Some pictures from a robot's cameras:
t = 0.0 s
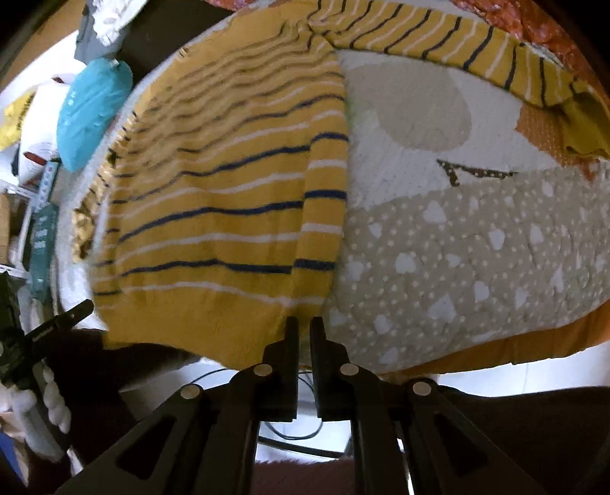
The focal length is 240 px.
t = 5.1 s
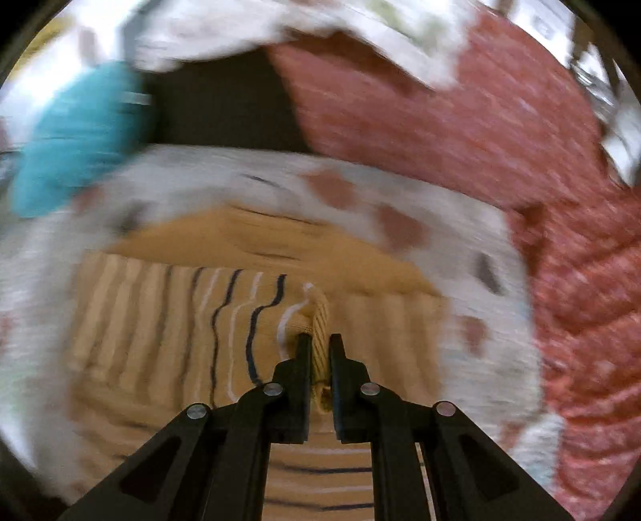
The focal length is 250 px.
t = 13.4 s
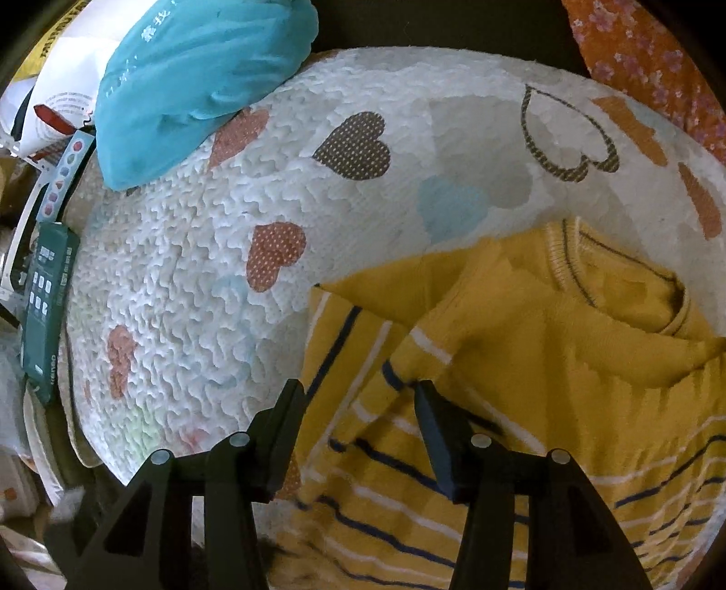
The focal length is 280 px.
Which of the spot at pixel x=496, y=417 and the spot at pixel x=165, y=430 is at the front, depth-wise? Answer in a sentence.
In this photo, of the spot at pixel x=496, y=417 and the spot at pixel x=165, y=430, the one closer to the camera is the spot at pixel x=496, y=417.

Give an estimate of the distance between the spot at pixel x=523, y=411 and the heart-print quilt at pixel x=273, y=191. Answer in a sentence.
Between the spot at pixel x=523, y=411 and the heart-print quilt at pixel x=273, y=191, the distance is 23.1 cm.

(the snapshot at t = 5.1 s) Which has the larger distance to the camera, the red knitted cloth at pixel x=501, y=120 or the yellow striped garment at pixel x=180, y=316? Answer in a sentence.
Comparing how far the red knitted cloth at pixel x=501, y=120 and the yellow striped garment at pixel x=180, y=316 are from the camera, the farther is the red knitted cloth.

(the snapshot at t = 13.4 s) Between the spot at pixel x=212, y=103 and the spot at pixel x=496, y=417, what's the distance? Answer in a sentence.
The spot at pixel x=212, y=103 and the spot at pixel x=496, y=417 are 37.8 cm apart.

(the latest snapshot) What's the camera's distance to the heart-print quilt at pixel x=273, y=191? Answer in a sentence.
The camera depth at the heart-print quilt at pixel x=273, y=191 is 21.4 cm.

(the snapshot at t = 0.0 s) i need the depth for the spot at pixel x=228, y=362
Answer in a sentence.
The camera depth at the spot at pixel x=228, y=362 is 13.5 cm.

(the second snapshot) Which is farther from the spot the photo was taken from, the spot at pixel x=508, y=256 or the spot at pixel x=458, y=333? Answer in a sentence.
Out of the spot at pixel x=508, y=256 and the spot at pixel x=458, y=333, the one further from the camera is the spot at pixel x=508, y=256.

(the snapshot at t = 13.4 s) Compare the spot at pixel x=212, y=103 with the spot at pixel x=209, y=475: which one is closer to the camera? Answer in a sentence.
Between the spot at pixel x=209, y=475 and the spot at pixel x=212, y=103, the nearer to the camera turns out to be the spot at pixel x=209, y=475.

